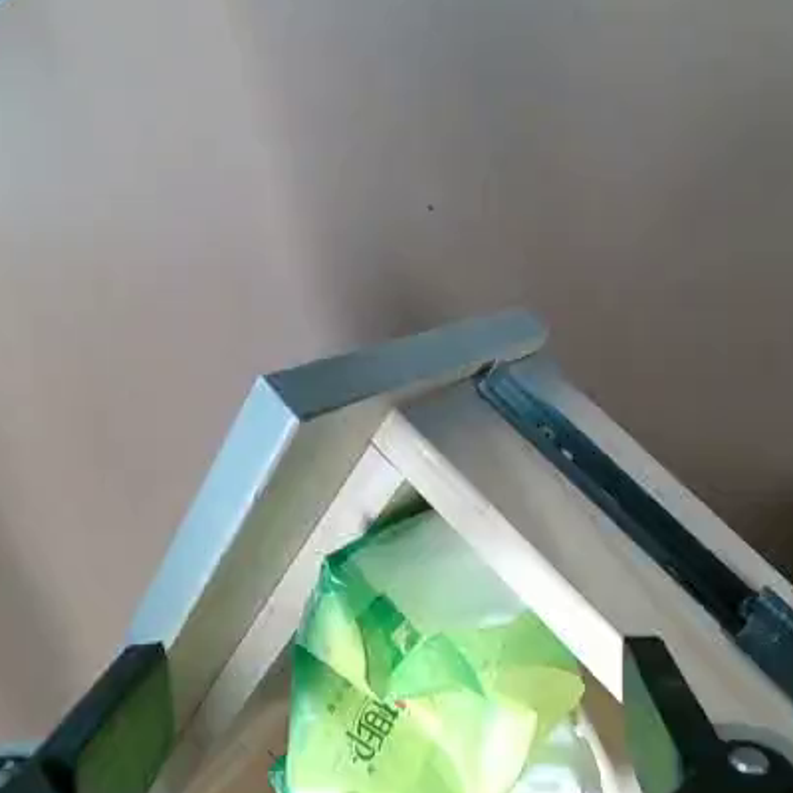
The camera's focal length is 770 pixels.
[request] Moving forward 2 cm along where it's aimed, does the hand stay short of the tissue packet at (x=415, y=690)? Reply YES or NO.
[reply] YES.
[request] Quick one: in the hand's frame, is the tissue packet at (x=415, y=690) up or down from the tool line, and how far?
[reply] 4.0 cm down.
